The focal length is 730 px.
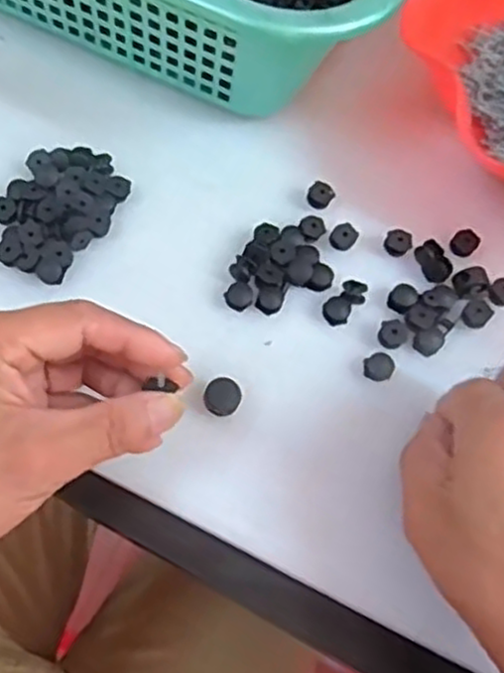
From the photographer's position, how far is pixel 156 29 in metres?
0.373

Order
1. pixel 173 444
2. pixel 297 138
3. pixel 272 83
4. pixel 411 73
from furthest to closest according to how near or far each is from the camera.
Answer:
pixel 411 73, pixel 297 138, pixel 272 83, pixel 173 444

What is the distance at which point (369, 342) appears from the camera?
38.2cm

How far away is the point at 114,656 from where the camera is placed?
0.488 m

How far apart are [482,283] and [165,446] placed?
184 mm

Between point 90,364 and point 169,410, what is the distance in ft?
0.150

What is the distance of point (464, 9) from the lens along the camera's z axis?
462 mm

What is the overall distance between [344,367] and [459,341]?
0.202 feet

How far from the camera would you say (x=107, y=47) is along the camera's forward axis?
0.402 metres

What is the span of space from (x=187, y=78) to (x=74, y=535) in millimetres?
348

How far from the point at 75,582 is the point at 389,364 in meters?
0.326

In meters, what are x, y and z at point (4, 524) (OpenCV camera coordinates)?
(-0.090, 0.068, 0.257)

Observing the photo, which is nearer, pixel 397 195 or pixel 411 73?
pixel 397 195

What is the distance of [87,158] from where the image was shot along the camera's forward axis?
0.383 metres

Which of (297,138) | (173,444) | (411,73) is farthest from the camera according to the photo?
(411,73)

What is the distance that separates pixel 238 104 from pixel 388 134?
0.097m

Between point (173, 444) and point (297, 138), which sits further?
point (297, 138)

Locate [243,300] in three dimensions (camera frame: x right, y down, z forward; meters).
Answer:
(-0.006, -0.019, 0.375)

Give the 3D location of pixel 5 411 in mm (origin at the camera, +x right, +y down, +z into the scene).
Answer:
(-90, 27, 255)

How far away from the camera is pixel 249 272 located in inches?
14.82

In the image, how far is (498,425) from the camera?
295 millimetres

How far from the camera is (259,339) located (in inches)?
14.65
